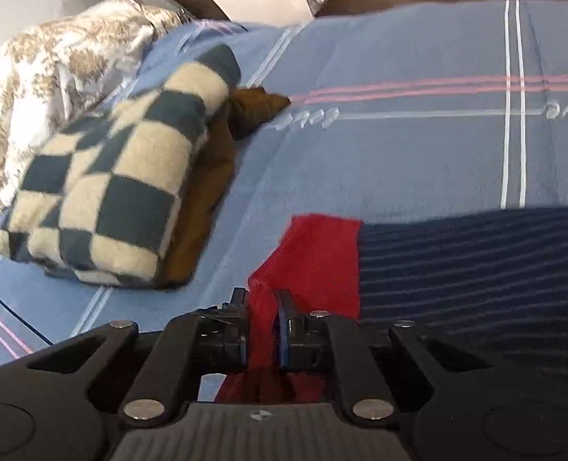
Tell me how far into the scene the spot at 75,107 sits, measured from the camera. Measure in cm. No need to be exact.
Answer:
Depth: 61 cm.
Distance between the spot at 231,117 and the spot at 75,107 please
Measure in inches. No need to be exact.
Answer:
17 in or so.
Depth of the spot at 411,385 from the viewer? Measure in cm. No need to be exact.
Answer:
Somewhere near 7 cm.
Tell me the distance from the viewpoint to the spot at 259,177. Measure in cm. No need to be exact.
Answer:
Looks like 32 cm.
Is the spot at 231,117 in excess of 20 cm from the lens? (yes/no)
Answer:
yes
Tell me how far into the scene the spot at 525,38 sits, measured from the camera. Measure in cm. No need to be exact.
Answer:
Estimated at 28 cm.
